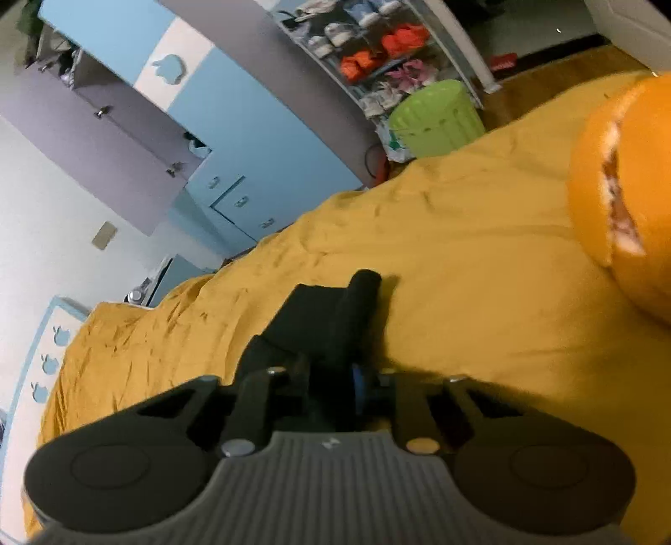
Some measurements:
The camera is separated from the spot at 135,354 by 685 millimeters.
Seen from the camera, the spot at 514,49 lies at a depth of 1223 millimeters.
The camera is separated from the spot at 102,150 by 1252 millimeters.
